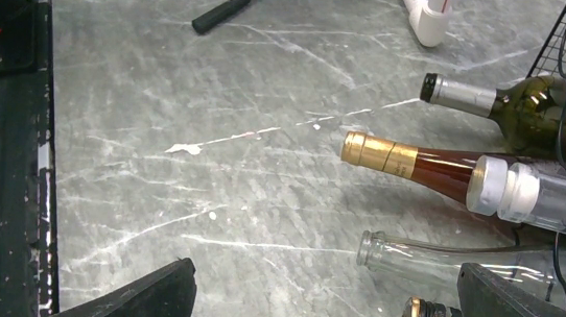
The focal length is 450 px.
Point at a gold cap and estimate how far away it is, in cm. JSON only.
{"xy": [380, 154], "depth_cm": 38.4}
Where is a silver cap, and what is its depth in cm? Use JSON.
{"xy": [485, 193], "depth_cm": 24.8}
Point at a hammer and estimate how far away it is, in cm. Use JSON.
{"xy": [220, 14], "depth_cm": 53.3}
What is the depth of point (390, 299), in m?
0.385
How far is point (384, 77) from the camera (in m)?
0.513
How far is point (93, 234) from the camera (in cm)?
39.7
